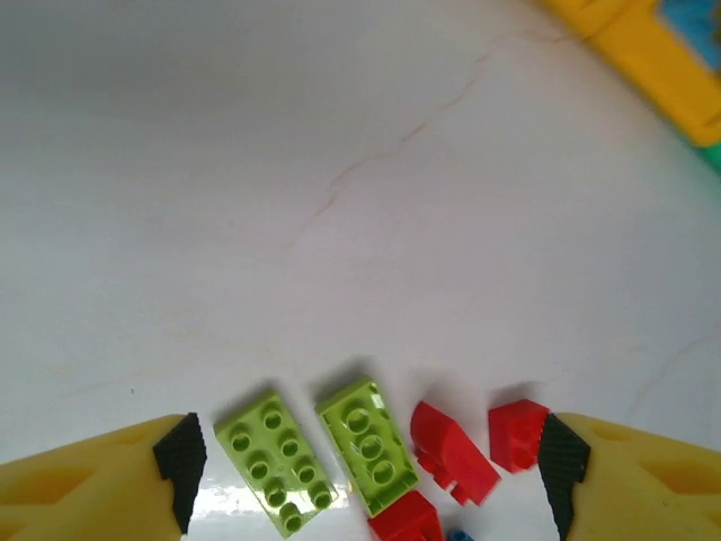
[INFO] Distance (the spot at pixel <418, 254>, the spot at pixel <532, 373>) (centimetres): 11.2
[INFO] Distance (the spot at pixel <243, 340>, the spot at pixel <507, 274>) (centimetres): 15.6
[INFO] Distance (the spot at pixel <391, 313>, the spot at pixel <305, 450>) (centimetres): 7.9
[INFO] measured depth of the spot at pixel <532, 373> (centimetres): 27.5
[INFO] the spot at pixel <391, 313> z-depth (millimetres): 233
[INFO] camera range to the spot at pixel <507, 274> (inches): 10.4
